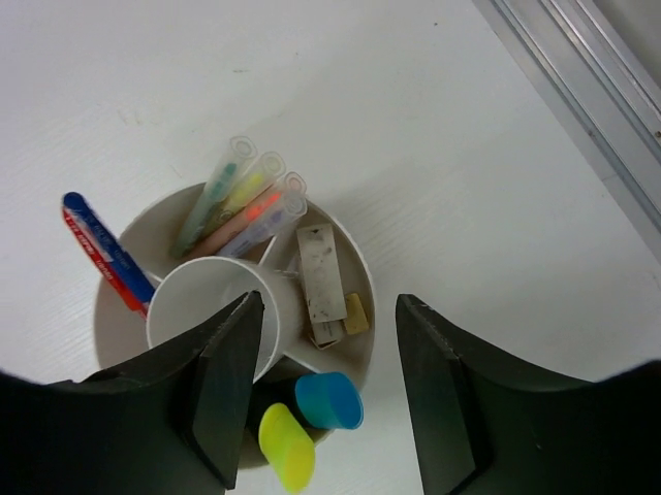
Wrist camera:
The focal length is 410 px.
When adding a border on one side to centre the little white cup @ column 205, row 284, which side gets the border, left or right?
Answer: left
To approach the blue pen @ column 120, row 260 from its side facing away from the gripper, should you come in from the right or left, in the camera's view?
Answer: left
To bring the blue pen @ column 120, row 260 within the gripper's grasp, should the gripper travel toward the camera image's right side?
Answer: no
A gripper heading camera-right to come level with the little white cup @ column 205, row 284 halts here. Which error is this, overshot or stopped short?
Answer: overshot
